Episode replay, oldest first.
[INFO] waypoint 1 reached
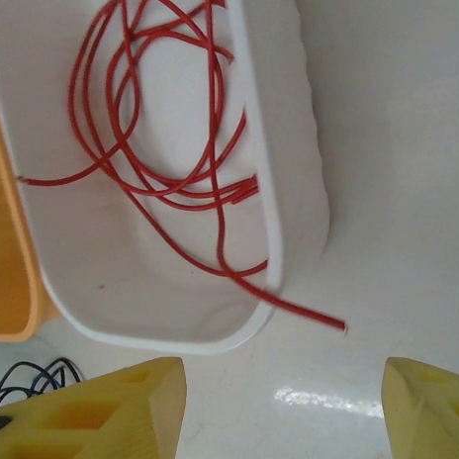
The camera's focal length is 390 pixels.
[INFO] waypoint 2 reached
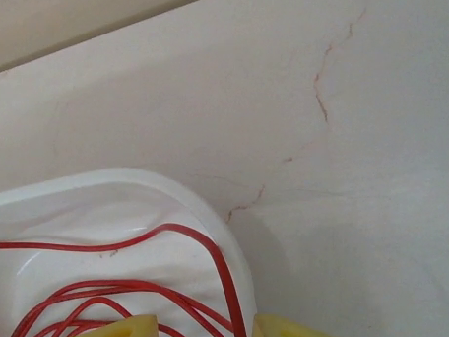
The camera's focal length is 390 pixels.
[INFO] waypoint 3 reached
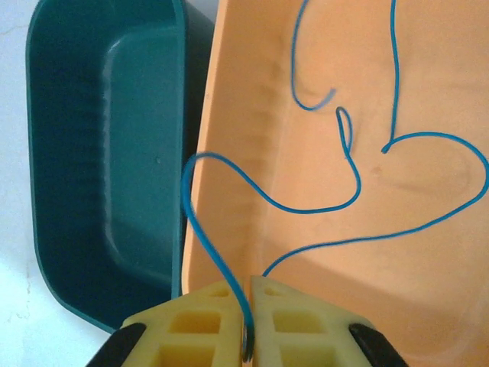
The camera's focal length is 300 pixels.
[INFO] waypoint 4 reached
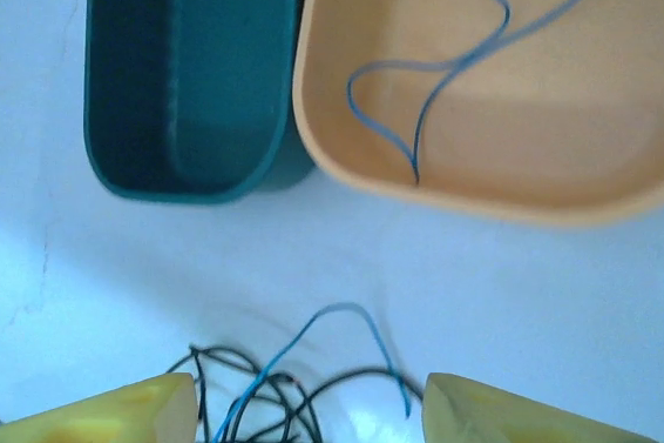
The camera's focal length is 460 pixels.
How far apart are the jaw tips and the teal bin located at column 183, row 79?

around 29.9 centimetres

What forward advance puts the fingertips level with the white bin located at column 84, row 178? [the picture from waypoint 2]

around 6.0 centimetres

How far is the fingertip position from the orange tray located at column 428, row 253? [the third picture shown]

around 12.0 centimetres

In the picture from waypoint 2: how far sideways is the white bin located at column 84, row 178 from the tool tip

4.4 centimetres left

